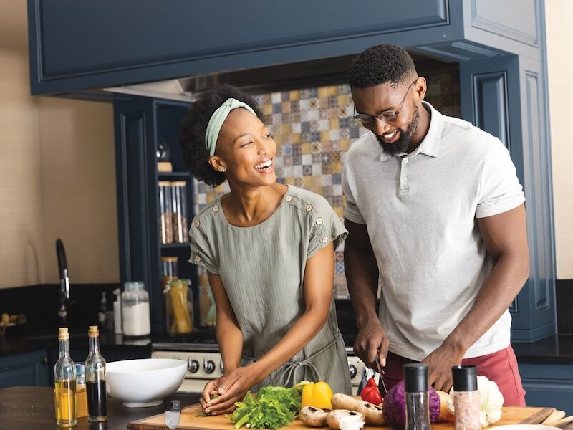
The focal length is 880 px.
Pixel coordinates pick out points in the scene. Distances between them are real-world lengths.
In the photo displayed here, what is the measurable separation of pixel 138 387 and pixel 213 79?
6.87 feet

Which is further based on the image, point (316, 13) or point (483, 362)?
point (316, 13)

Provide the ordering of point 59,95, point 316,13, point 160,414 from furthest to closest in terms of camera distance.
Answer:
1. point 59,95
2. point 316,13
3. point 160,414

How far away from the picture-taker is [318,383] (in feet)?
6.32

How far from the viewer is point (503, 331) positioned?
2230mm

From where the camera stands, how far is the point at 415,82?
7.02ft

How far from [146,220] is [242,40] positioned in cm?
115

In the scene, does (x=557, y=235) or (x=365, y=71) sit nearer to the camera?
(x=365, y=71)

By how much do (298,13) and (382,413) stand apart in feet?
6.29

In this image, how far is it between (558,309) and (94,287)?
245 centimetres

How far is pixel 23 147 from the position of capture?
4.89 m

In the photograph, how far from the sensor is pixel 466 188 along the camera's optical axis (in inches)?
84.3

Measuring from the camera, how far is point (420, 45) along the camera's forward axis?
302 cm

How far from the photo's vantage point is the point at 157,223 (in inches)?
164

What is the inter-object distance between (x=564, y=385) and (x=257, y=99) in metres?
1.98

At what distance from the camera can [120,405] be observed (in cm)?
232

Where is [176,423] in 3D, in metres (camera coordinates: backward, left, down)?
(-1.87, 0.23, 0.44)

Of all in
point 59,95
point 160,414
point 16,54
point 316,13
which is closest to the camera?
point 160,414

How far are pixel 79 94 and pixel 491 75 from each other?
6.24 feet

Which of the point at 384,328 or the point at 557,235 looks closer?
the point at 384,328

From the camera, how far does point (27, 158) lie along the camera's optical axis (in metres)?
4.92

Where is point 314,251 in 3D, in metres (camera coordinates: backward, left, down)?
(-2.22, -0.07, 0.09)

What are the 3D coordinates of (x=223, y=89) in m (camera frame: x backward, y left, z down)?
(-2.32, 0.17, -0.33)
